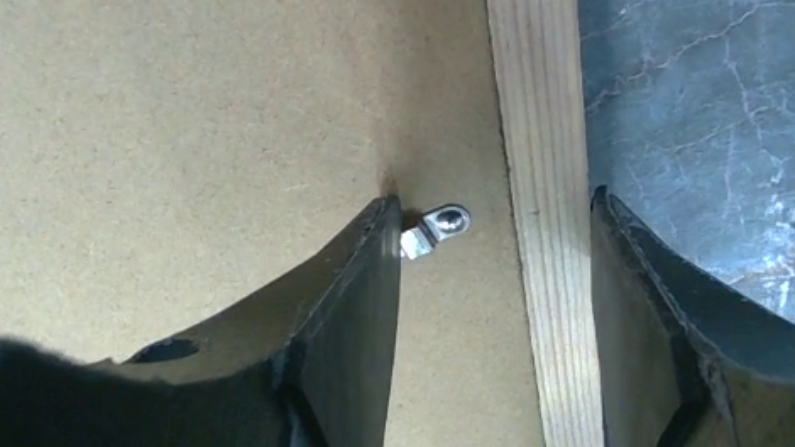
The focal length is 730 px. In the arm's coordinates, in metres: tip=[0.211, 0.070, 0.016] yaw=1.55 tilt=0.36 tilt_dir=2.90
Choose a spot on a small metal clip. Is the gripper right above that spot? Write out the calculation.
Small metal clip: at (445, 222)
Where the gripper would land: (494, 193)
Offset right in the picture ~ -0.010 m
Offset up in the picture ~ -0.006 m
Picture right, in the arm's axes = (cos(yaw), sin(yaw)) = (cos(1.55), sin(1.55)) = (0.021, 1.000)
Picture up, in the arm's axes = (-sin(yaw), cos(yaw)) = (-1.000, 0.021)
Move = offset right * picture right + offset up * picture up = -0.010 * (0.021, 1.000) + (-0.006) * (-1.000, 0.021) = (0.006, -0.010) m
Target = tip + move = (0.211, 0.070) + (0.006, -0.010) = (0.217, 0.060) m
Length of the move = sqrt(0.006**2 + (-0.010)**2) = 0.012 m
Lined up (within 0.02 m)? 0.012 < 0.02, so yes
